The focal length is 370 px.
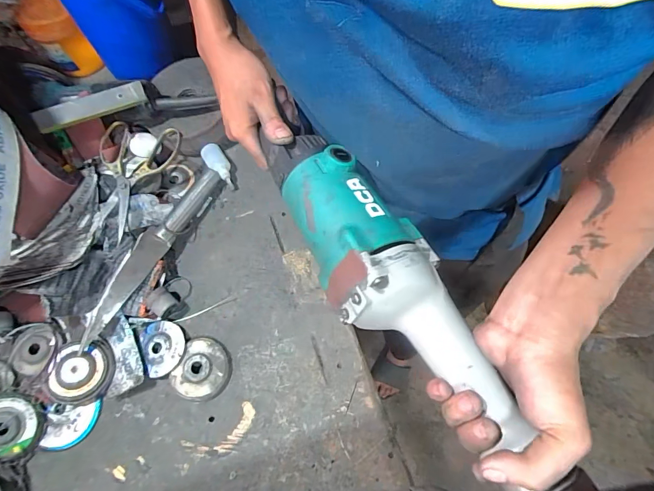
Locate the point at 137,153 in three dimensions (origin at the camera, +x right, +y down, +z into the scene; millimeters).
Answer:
(-303, -145, 576)

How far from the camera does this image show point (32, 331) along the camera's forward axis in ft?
1.61

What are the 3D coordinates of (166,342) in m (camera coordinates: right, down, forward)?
(-0.224, 0.135, 0.498)

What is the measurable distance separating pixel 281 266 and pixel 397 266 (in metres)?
0.30

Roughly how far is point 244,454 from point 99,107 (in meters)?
0.52

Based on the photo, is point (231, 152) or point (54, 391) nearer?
point (54, 391)

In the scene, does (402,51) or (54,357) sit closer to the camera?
(402,51)

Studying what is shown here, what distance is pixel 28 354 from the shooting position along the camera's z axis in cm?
48.5

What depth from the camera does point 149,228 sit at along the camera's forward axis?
1.802ft

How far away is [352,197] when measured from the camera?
0.33m

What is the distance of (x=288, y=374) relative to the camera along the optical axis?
1.630 ft

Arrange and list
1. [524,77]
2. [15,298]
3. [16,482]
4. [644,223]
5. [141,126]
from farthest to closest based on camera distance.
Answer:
[141,126], [15,298], [16,482], [644,223], [524,77]

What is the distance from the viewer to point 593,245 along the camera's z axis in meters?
0.27

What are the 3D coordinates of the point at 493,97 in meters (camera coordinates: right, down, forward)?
(0.094, -0.084, 0.215)

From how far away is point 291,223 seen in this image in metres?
0.59

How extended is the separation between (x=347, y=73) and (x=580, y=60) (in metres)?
0.13

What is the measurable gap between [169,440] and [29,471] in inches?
6.82

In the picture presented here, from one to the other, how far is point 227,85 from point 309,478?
0.47m

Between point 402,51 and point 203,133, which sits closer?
point 402,51

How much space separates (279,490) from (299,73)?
462 millimetres

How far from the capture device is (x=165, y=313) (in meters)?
0.51

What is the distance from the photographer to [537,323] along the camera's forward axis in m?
0.26

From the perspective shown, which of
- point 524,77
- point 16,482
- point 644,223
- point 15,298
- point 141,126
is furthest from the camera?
point 141,126
